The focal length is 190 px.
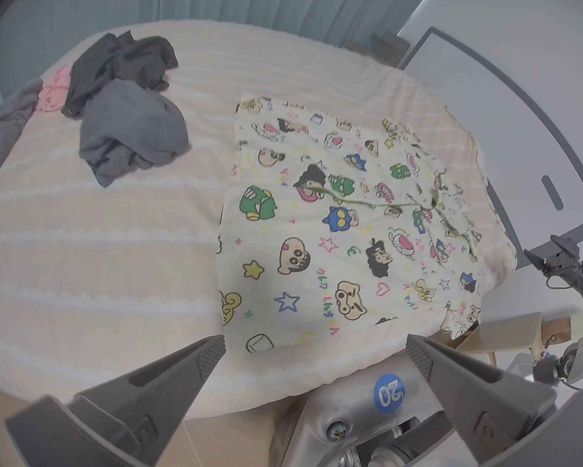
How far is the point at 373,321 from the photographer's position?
0.704ft

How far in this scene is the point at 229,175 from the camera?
25.5cm

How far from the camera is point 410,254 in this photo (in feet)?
0.910

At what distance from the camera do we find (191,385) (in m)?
0.060

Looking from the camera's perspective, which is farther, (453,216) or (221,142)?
(453,216)

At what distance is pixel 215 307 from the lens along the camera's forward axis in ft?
0.597

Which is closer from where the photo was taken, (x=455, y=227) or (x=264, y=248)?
(x=264, y=248)

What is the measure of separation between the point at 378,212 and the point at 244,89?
15.16 inches

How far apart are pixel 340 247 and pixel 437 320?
0.705 feet

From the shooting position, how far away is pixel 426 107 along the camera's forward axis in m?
0.552

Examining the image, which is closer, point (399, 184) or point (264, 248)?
point (264, 248)

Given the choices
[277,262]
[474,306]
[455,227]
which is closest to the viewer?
[277,262]

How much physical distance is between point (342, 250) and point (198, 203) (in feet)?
0.632

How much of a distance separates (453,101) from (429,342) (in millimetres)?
1291

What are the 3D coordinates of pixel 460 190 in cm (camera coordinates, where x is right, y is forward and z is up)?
(46.4, 40.8, 12.7)

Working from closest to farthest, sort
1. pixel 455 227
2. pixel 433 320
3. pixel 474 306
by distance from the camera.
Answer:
pixel 433 320 → pixel 474 306 → pixel 455 227

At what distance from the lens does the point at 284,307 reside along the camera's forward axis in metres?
0.197

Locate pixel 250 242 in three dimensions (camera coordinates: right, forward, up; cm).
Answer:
(-4.7, 22.1, -1.0)

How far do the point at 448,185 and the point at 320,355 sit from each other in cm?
52.3

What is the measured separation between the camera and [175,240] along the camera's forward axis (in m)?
0.200

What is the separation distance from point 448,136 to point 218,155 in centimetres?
72.0

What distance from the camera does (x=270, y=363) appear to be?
172 mm

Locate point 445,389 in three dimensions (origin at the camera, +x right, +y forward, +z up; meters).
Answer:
(0.056, 0.044, -0.058)
